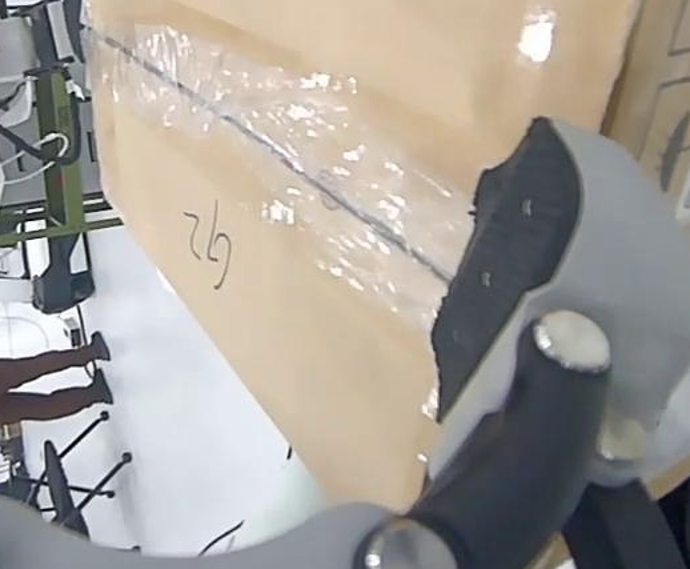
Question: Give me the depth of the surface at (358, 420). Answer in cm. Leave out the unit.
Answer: 22.7

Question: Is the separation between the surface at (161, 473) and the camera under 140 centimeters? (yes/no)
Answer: no

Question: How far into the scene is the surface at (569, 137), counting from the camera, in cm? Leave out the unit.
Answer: 9.4

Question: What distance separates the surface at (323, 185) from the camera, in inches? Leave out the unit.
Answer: 8.0

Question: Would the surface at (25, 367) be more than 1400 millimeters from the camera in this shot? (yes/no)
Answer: yes

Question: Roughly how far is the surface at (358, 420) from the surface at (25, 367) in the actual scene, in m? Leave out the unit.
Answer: 3.432

